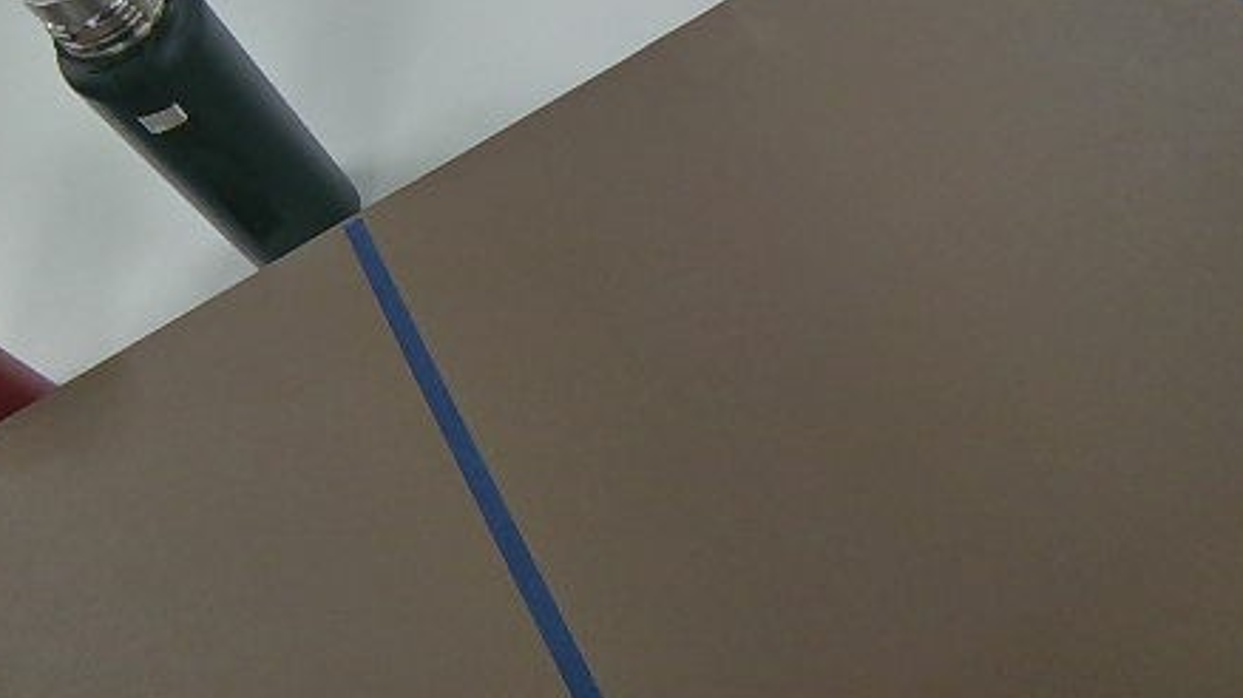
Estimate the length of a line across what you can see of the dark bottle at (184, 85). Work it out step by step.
Real size ~ 6.5 cm
Edge pixels: (130, 140), (232, 38)
Size in the image = sqrt((232 - 130)**2 + (140 - 38)**2) = 144 px
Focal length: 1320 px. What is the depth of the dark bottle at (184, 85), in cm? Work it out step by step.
Distance from the camera = focal length * real size / size in the image = 1320 * 6.5 / 144 = 59.6 cm
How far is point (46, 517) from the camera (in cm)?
57.3
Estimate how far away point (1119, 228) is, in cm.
55.0
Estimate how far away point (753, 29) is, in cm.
63.5
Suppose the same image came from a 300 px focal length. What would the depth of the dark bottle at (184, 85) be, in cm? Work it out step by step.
Distance from the camera = focal length * real size / size in the image = 300 * 6.5 / 144 = 13.5 cm
